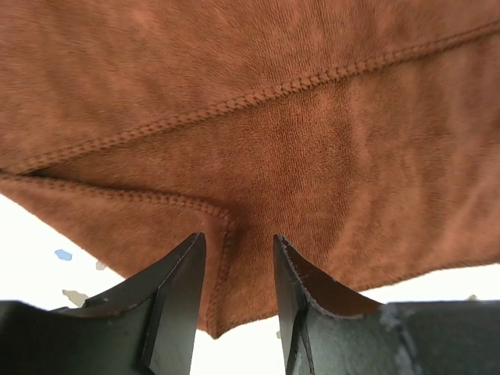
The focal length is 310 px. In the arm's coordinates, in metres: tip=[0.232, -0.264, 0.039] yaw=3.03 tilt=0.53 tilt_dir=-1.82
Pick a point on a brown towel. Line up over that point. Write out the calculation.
Brown towel: at (333, 125)
Where the gripper would land: (236, 219)
Offset right in the image ≈ 0.052 m
Offset up in the image ≈ 0.052 m
Image right, in the arm's axes = (cos(yaw), sin(yaw)) = (cos(3.03), sin(3.03)) = (-0.994, 0.111)
Image up, in the arm's axes = (-sin(yaw), cos(yaw)) = (-0.111, -0.994)
Move = offset right × image right + offset up × image up = 0.052 × (-0.994, 0.111) + 0.052 × (-0.111, -0.994) = (-0.057, -0.046) m
New position = tip + move = (0.232, -0.264) + (-0.057, -0.046) = (0.175, -0.310) m
Length of the move = √((-0.057)² + (-0.046)²) = 0.073 m
Already lined up (within 0.02 m)? 0.073 ≥ 0.02, so no
